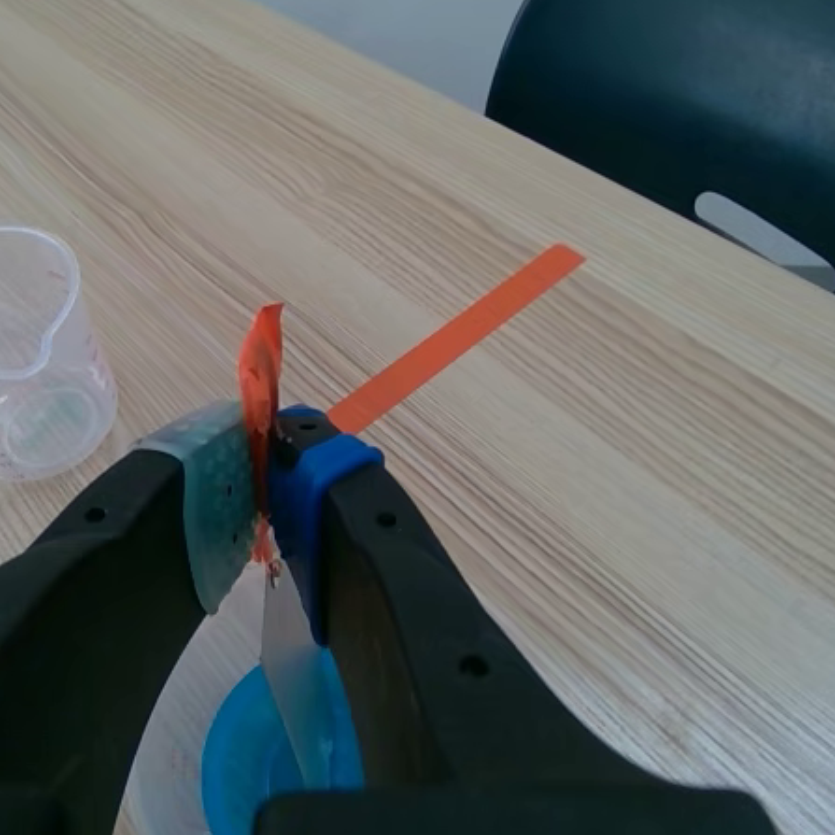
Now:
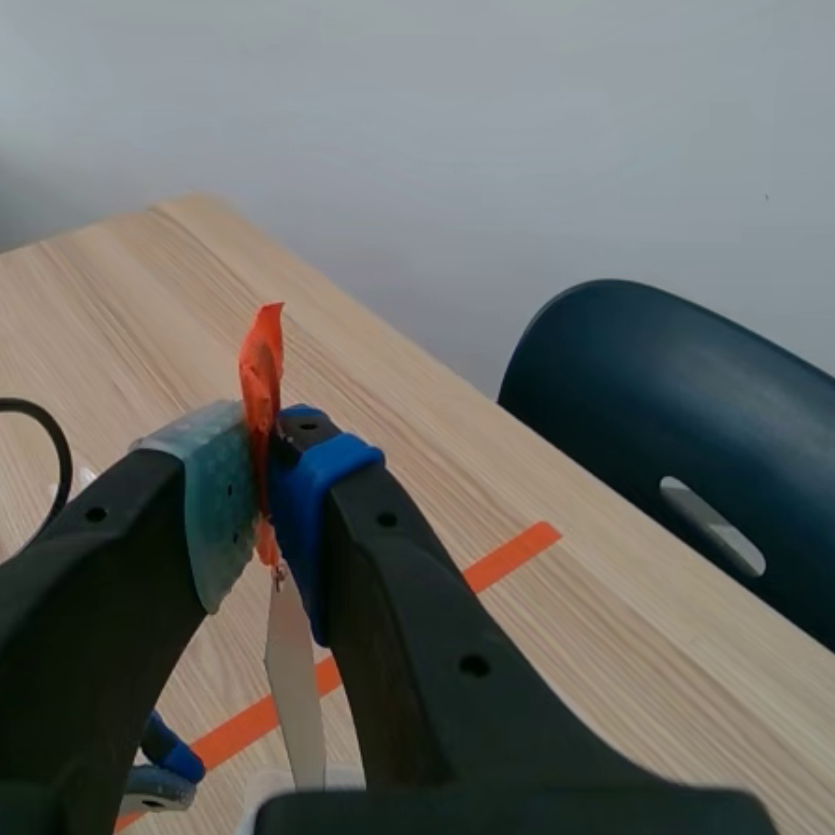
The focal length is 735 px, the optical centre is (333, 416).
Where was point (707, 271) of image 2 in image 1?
out of view
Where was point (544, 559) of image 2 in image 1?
[565, 288]
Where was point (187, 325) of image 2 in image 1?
[76, 73]
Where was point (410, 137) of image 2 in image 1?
out of view
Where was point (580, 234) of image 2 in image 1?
out of view
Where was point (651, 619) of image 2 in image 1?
[714, 345]
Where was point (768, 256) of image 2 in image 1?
out of view
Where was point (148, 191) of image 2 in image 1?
out of view
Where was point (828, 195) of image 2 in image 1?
out of view
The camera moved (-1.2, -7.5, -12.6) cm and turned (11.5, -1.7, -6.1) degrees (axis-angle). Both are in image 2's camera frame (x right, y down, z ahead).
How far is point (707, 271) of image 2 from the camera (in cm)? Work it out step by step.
Same point in image 1: out of view, so can't triangulate
Depth by eye ≈ 85.6 cm
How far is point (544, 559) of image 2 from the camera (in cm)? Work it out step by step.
Same point in image 1: (565, 288)
Lens distortion: small
Without the rotation = (565, 288) rotated by (-11.5, 1.7, 6.1) degrees = (591, 462)
Shift in y = 462 - 559 = -97 px
Pixels from centre = 462 - 416 = 46 px
Depth = (focal length · move down - pixels from centre · move ahead) / shift = (735 · (-7.5) - 46 · (-12.6)) / (-97) = (-5512.5 - (-579.6)) / (-97) = -4932.9 / (-97) = 50.9 cm
